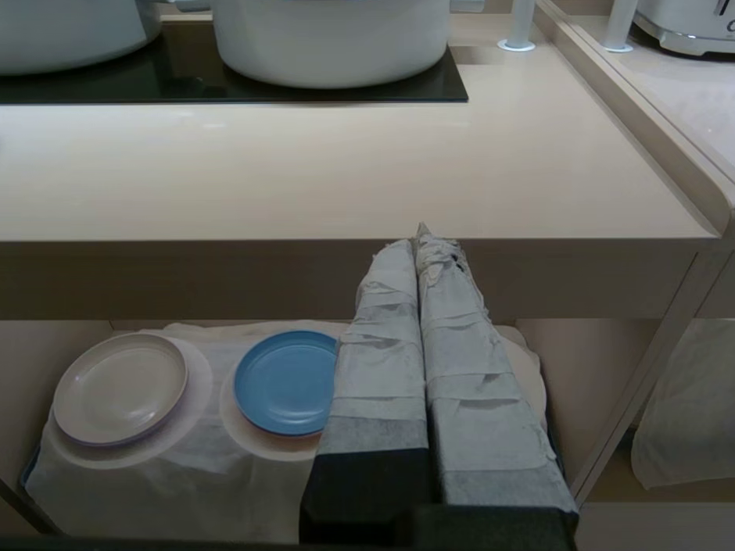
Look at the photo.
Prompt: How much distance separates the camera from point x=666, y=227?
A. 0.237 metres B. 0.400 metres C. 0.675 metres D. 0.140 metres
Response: B. 0.400 metres

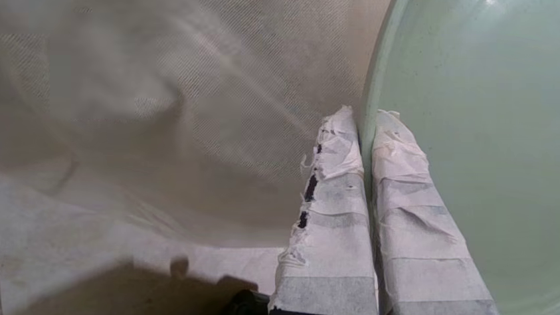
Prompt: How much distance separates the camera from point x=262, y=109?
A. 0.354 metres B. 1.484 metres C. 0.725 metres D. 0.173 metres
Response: D. 0.173 metres

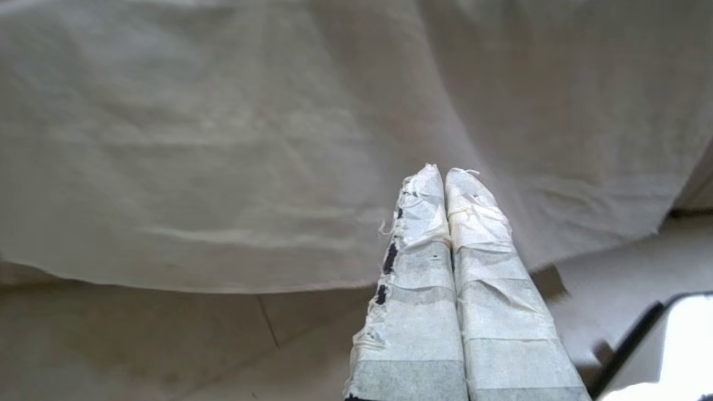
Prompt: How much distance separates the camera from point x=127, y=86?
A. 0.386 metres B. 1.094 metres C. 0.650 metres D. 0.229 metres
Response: A. 0.386 metres

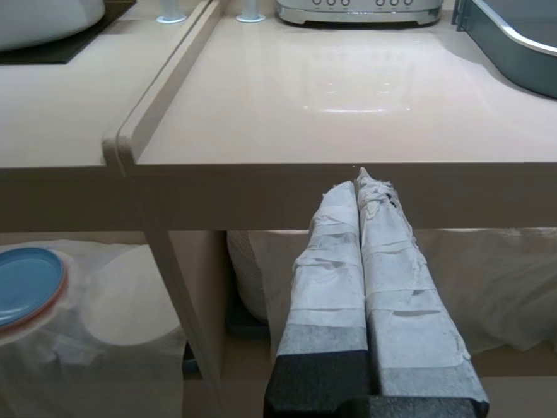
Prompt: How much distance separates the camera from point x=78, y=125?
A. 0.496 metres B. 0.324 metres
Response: A. 0.496 metres

